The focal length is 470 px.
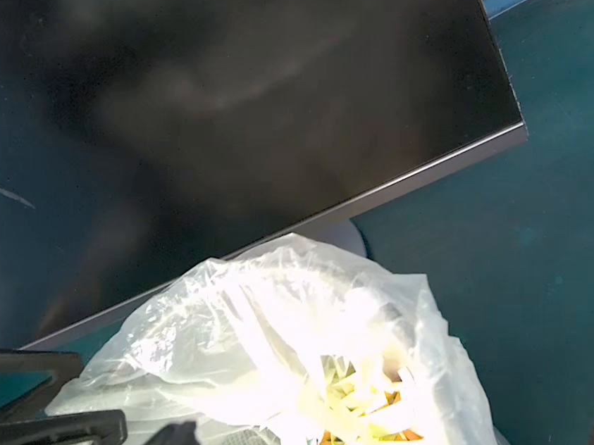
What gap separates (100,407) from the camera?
29.6 cm

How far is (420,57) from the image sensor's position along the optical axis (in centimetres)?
27.4

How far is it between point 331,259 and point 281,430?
5.66 inches

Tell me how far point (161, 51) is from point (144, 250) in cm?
16.5

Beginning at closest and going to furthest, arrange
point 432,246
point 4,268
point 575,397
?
point 575,397, point 4,268, point 432,246

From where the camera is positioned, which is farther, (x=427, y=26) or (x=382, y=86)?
(x=382, y=86)

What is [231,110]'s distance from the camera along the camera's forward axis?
0.306 m

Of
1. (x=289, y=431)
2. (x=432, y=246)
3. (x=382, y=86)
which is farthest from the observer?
(x=432, y=246)

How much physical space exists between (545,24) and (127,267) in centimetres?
55.0

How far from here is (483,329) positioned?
448 millimetres

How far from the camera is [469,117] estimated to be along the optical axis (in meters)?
0.300

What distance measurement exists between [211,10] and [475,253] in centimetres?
35.4

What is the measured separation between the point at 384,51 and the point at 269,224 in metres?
0.156

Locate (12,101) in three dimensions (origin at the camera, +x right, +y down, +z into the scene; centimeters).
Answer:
(-16.1, -6.7, 30.7)

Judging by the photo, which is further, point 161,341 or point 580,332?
point 580,332

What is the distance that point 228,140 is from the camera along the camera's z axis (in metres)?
0.321

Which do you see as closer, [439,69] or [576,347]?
[439,69]

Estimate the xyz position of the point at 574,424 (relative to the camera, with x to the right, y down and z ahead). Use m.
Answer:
(0.233, 0.158, 0.372)

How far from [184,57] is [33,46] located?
0.078 m

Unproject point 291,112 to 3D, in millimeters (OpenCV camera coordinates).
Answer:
(-1, -66, 304)

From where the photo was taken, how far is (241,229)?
37.9 cm

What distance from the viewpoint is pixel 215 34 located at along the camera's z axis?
27.2cm

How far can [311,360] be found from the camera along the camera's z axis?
30.0 cm
